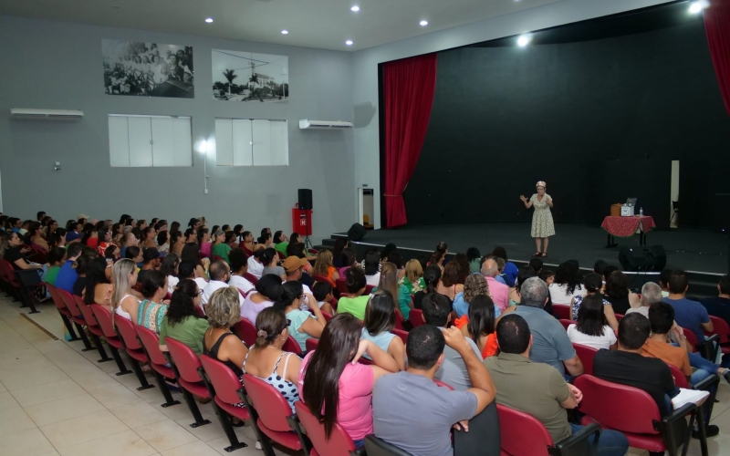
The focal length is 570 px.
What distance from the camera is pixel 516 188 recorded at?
47.1ft

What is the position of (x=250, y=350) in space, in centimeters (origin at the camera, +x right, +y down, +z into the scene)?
(-64, 69, 320)

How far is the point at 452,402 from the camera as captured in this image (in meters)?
2.31

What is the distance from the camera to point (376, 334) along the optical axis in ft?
11.0

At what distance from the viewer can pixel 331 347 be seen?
8.46 feet

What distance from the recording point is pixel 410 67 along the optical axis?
494 inches

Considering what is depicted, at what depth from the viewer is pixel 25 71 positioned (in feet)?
33.6

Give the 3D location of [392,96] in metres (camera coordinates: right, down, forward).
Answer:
(0.63, -2.97, 12.91)

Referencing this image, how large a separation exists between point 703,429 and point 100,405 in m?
4.11

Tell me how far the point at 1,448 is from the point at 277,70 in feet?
34.4

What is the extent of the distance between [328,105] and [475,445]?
39.0 feet

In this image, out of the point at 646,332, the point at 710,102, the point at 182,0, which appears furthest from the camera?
the point at 710,102

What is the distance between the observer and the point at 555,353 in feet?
10.9

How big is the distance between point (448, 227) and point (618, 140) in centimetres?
440

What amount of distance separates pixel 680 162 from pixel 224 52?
33.0 ft

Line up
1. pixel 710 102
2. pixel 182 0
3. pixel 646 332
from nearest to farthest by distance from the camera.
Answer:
pixel 646 332 → pixel 182 0 → pixel 710 102

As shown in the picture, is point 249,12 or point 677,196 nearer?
point 249,12

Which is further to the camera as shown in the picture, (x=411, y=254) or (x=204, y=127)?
(x=204, y=127)

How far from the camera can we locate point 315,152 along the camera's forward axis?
1358cm

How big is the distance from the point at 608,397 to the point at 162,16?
10.0 m

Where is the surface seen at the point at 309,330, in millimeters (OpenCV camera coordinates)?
(-381, 708, 3951)

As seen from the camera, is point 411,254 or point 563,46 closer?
point 411,254

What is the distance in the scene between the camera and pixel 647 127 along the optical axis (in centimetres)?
1289
